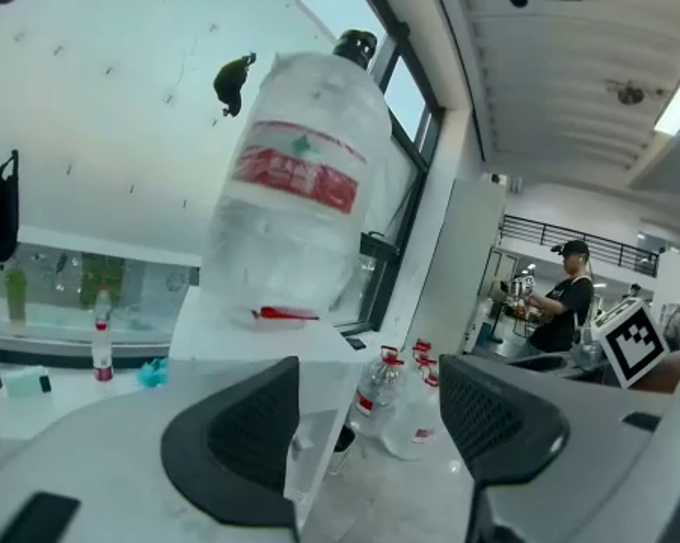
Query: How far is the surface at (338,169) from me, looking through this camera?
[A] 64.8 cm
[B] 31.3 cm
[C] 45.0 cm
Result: [B]
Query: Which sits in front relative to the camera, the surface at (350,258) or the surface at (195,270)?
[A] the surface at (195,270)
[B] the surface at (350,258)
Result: [B]
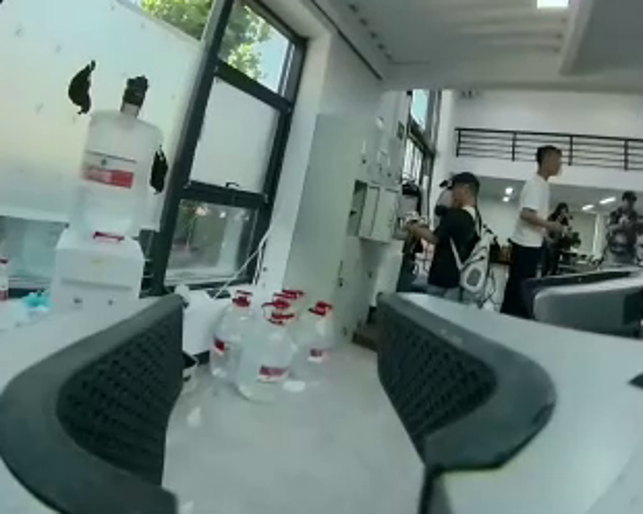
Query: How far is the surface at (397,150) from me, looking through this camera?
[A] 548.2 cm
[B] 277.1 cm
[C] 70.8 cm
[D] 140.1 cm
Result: [B]
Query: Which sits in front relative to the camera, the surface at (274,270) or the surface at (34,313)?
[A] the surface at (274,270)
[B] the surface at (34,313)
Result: [B]
